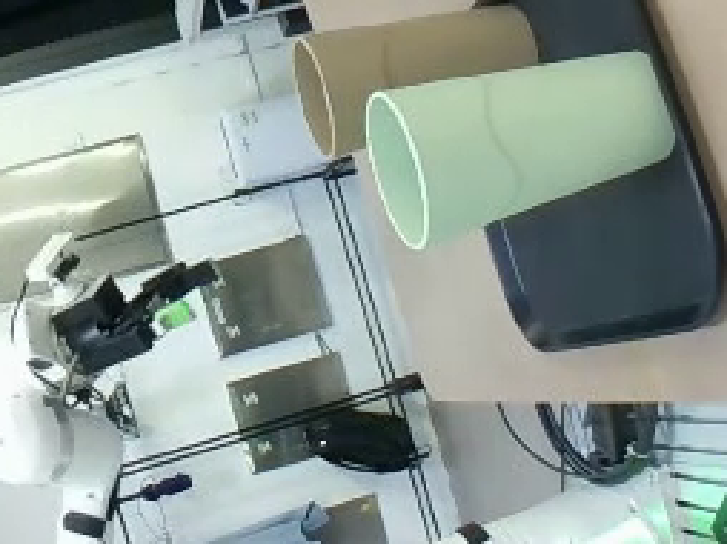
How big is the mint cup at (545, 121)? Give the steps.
Real size ≈ 16.8 cm
Edge pixels: (375, 178), (657, 84)
Size in the image = √((657 - 375)² + (178 - 84)²) = 297 px
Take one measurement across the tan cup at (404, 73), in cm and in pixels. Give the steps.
Real size ≈ 16.6 cm
Edge pixels: (303, 102), (531, 37)
Size in the image = √((531 - 303)² + (102 - 37)²) = 237 px
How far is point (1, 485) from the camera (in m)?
4.150
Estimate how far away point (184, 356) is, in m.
4.226
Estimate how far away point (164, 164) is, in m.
4.455
